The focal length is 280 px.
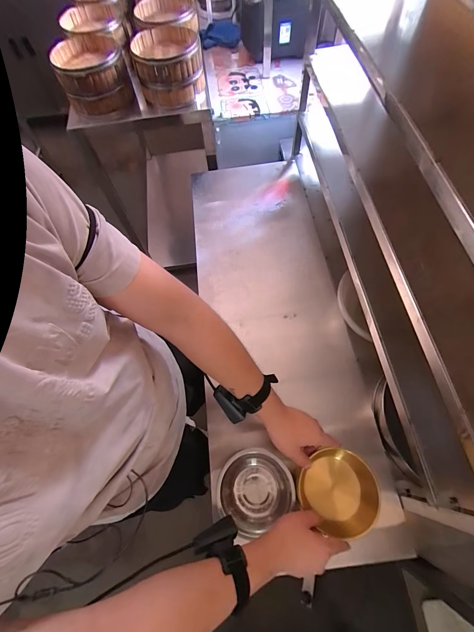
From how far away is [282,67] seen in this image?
4.511 feet

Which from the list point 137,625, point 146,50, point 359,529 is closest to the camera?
point 137,625

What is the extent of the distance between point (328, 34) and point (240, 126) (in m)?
0.439

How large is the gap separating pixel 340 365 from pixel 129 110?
106.2 centimetres

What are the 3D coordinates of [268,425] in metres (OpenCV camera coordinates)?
(0.054, 0.186, 0.485)

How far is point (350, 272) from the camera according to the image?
2.346ft

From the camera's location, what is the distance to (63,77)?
851 millimetres

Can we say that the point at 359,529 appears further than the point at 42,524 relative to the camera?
Yes

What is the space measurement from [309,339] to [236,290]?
0.261 metres

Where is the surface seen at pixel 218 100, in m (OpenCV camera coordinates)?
(-0.082, -0.933, 1.229)

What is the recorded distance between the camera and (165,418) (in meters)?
0.427

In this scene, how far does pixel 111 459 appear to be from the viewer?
0.306 metres

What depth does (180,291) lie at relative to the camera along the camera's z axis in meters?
0.376

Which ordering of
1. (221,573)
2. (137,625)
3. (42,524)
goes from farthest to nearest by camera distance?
1. (221,573)
2. (137,625)
3. (42,524)

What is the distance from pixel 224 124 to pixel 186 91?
295 millimetres

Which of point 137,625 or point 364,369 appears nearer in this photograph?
point 137,625

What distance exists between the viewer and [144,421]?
0.351 meters

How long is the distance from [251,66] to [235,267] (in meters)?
1.080

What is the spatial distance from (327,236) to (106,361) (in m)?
0.814

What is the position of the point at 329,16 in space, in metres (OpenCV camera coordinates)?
(0.316, -1.020, 0.967)

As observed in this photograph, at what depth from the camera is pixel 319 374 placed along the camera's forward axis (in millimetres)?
822

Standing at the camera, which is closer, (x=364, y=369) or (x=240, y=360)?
(x=240, y=360)

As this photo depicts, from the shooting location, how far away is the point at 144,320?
14.54 inches
